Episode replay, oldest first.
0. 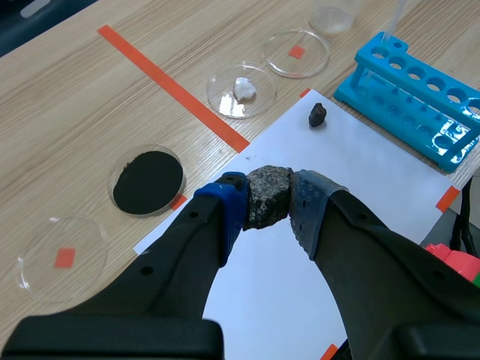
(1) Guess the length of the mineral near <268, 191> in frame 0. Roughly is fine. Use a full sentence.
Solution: The longest side of the mineral near <268, 191> in frame 0 is approximately 1 in.
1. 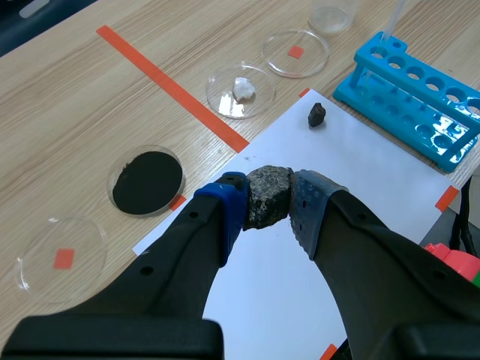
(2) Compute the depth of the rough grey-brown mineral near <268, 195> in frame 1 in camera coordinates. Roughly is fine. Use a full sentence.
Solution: The z-distance from the camera to the rough grey-brown mineral near <268, 195> in frame 1 is 5 in.
